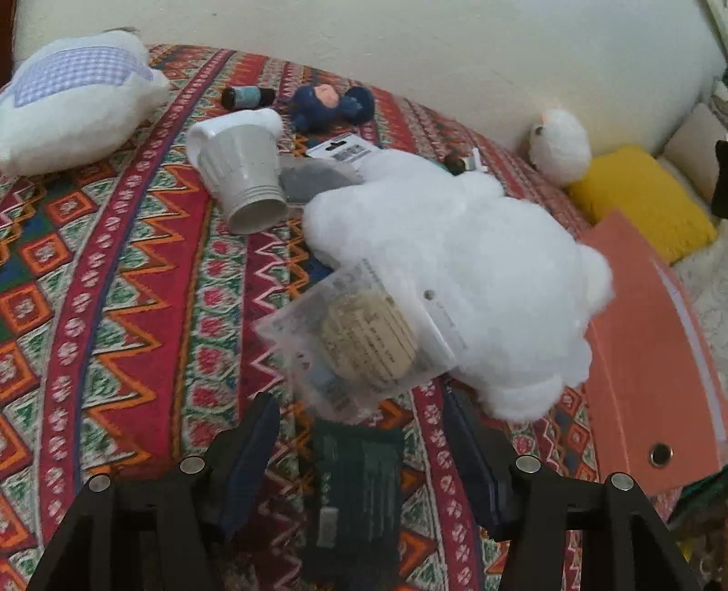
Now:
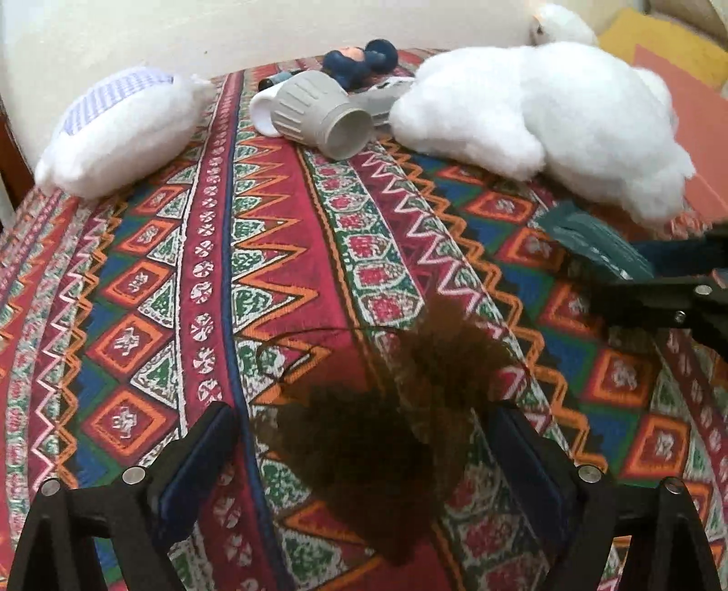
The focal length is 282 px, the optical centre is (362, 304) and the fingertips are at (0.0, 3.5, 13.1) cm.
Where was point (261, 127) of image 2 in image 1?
[191, 156]
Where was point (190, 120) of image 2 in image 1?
[121, 132]
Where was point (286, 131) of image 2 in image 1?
[208, 181]
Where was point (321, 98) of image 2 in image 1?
[246, 168]
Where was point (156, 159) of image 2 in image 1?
[81, 161]
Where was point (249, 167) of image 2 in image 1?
[157, 205]
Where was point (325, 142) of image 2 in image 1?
[229, 217]
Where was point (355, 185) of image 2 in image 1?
[236, 278]
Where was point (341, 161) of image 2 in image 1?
[241, 236]
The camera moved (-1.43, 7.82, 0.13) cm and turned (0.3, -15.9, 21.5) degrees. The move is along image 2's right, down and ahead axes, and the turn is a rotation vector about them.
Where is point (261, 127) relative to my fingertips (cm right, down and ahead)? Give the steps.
Match in image 1: (191, 156)
Lens distortion: too large to triangulate
Depth ≈ 20.5 cm
Right of the camera ≈ -9.0 cm
Down from the camera ≈ -15.9 cm
Offset = (right, down, depth) - fingertips = (-9.0, -15.9, 20.5) - (0.0, 3.5, 13.1) = (-9.0, -19.4, 7.4) cm
Between the fingers? no
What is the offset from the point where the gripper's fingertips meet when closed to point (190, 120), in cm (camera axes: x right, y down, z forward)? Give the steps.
Match in image 1: (121, 132)
Lens distortion: too large to triangulate
Depth ≈ 16.2 cm
Right of the camera ≈ -14.2 cm
Down from the camera ≈ -15.2 cm
Offset = (right, down, depth) - fingertips = (-14.2, -15.2, 16.2) - (0.0, 3.5, 13.1) = (-14.2, -18.7, 3.1) cm
Between the fingers? no
